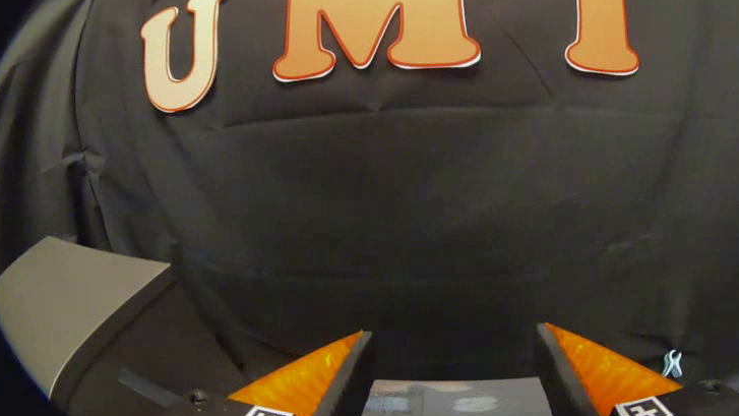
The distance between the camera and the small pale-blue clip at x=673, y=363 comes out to 21.7 inches.
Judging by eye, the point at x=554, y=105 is 18.3 inches from the camera.
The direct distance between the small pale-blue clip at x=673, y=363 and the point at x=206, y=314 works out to 56.0 inches.
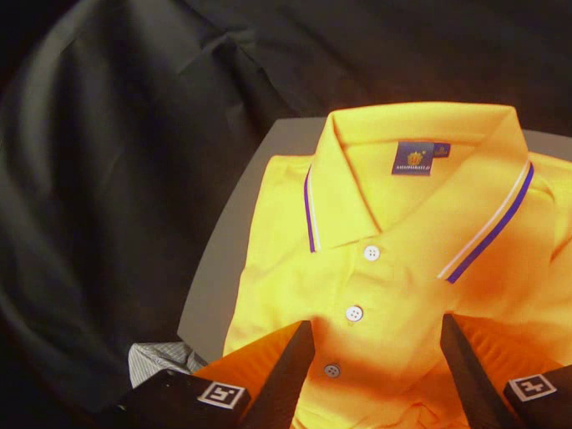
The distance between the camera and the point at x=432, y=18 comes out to 15.3 inches.
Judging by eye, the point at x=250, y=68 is 28.8 inches from the camera.
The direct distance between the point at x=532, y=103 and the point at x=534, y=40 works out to 9.1 inches.
